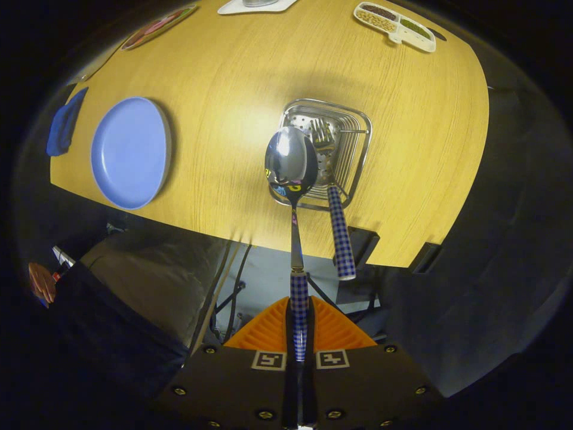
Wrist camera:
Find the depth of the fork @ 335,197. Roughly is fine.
Looking through the camera, the fork @ 335,197 is about 18 cm away.
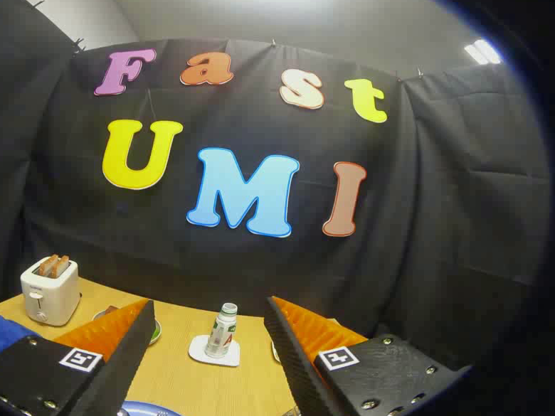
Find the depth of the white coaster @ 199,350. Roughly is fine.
Looking through the camera, the white coaster @ 199,350 is about 48 cm away.
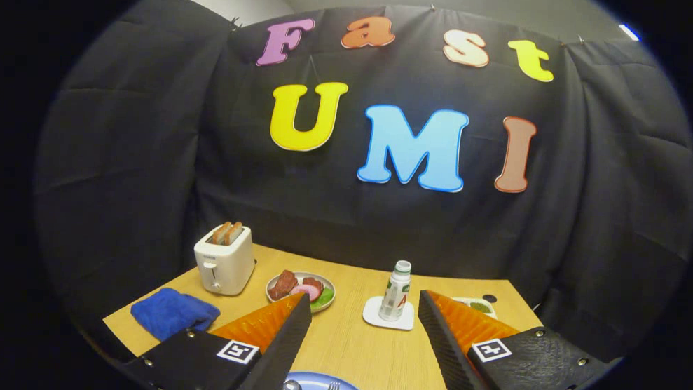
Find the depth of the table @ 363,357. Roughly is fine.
Looking through the camera, the table @ 363,357 is about 37 cm away.
